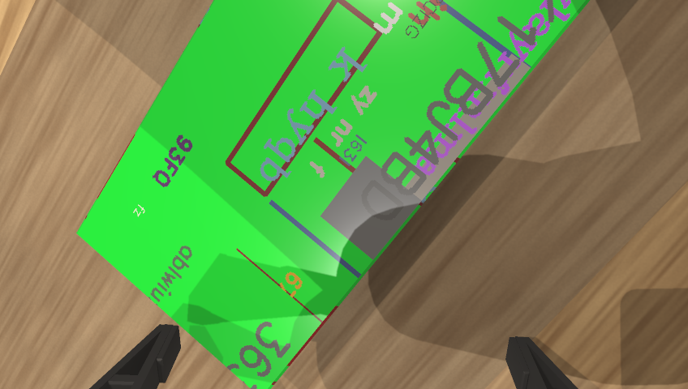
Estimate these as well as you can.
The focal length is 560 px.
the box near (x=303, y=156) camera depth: 15.8 cm.
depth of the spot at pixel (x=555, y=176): 16.6 cm.
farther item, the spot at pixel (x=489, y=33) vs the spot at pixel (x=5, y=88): The spot at pixel (x=5, y=88).
